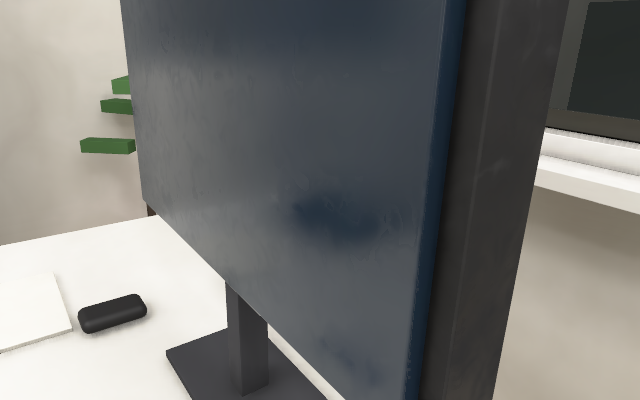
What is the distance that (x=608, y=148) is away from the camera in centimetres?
81.5

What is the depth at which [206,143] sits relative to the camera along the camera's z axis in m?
0.47

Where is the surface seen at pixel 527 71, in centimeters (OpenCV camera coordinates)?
(10.6, -6.6, 23.2)

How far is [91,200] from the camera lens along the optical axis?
6.896 feet

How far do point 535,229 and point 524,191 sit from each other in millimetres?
849

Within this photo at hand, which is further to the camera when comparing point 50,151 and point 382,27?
point 50,151

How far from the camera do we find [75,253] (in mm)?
969

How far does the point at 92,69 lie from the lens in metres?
1.95

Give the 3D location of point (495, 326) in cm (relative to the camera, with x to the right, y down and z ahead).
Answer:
(11.4, 8.2, 29.4)

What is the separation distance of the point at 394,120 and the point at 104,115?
2074 mm

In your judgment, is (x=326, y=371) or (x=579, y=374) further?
(x=579, y=374)

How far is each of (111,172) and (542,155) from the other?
1865mm

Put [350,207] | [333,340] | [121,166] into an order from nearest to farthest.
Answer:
[350,207] < [333,340] < [121,166]

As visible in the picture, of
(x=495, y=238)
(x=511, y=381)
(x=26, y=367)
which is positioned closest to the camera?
(x=495, y=238)

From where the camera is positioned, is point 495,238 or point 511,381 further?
point 511,381

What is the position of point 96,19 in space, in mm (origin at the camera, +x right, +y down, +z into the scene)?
(-940, -759, 1905)

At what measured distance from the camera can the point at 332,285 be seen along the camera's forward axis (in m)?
0.33

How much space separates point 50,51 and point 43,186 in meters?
0.57

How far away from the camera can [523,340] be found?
1.10 metres

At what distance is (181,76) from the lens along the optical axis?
0.50 m

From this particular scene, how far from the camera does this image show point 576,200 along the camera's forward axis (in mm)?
942

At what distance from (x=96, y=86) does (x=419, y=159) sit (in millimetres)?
2075

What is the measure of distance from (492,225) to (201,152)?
332 mm
